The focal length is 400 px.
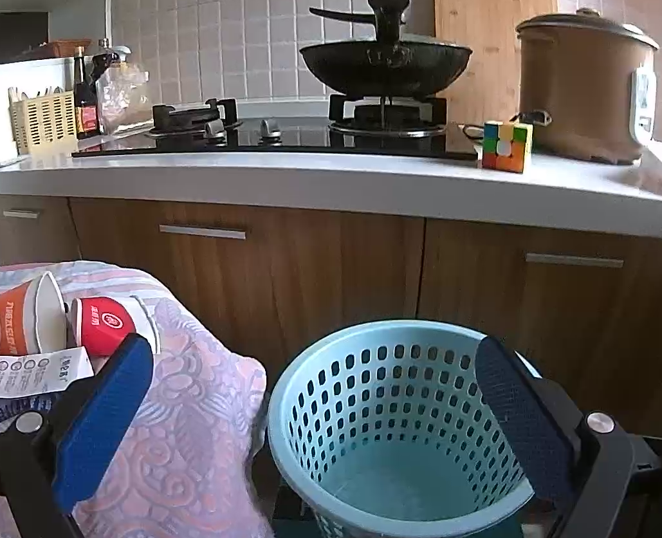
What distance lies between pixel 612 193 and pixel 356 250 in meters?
0.328

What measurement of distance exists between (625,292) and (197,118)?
836 millimetres

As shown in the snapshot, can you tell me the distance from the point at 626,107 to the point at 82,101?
1.253 m

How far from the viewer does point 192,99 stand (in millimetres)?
1048

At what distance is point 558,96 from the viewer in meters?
0.521

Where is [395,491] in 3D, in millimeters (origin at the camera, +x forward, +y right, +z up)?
(486, 91, -312)

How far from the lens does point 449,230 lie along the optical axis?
46.1 cm

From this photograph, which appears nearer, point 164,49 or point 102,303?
point 102,303

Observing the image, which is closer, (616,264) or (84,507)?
(84,507)

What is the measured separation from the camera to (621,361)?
1.571 feet

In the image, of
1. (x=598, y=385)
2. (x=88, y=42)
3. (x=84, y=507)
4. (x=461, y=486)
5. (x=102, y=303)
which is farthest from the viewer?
(x=88, y=42)

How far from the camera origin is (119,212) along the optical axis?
0.566 metres

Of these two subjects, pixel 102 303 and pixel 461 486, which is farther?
pixel 461 486

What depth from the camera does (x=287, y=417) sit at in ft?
1.148

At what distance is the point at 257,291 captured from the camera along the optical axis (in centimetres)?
57.1

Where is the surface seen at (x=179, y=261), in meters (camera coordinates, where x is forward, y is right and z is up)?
(0.580, -0.232, 0.009)

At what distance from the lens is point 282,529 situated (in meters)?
0.461

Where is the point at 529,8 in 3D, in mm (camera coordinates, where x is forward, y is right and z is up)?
(709, 484, 606)

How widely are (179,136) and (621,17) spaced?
1.116m

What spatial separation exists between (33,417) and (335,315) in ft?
1.636

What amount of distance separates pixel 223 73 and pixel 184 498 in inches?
41.99

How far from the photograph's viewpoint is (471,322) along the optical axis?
1.678 ft

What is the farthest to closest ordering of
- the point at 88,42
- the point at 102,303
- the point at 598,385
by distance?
the point at 88,42 > the point at 598,385 > the point at 102,303
